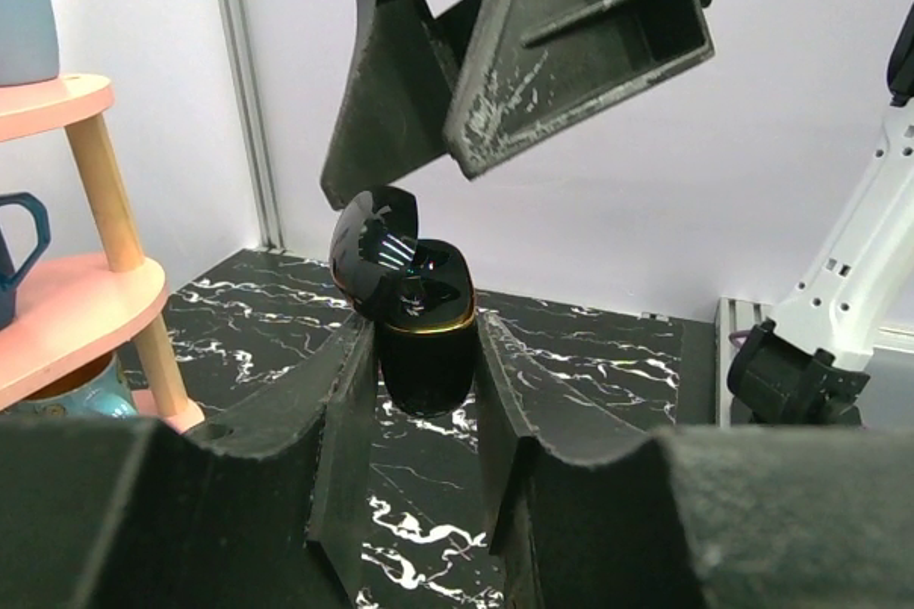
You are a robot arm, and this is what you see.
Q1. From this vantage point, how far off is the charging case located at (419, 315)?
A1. 12.7 centimeters

